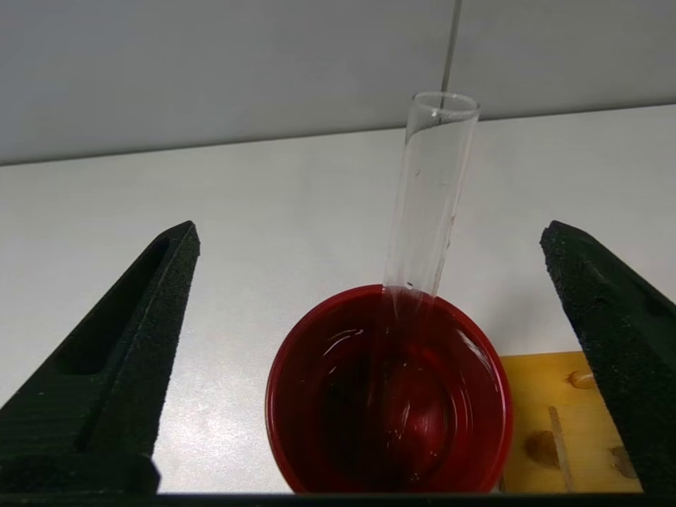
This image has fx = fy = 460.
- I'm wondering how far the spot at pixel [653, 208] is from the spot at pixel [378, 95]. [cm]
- 17.9 cm
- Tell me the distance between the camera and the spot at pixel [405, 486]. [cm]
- 20.1 cm
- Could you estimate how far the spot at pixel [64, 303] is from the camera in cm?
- 28.7 cm
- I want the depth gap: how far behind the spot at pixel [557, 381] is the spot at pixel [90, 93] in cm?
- 5.3 cm
